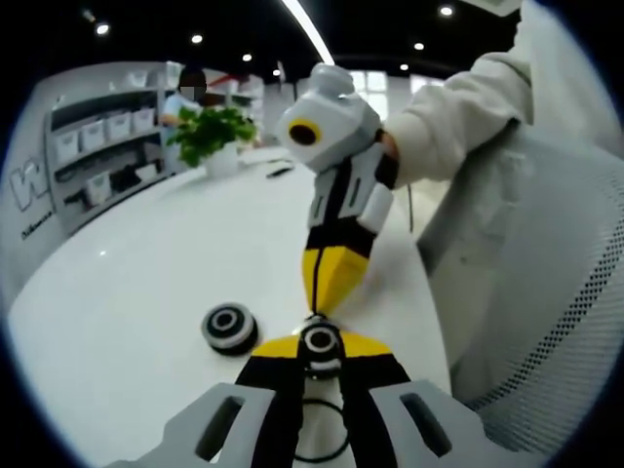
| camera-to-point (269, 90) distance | 3.939 metres |
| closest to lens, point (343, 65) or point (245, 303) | Point (245, 303) |
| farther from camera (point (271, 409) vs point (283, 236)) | Point (283, 236) |
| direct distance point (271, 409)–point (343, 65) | 5.559 metres |
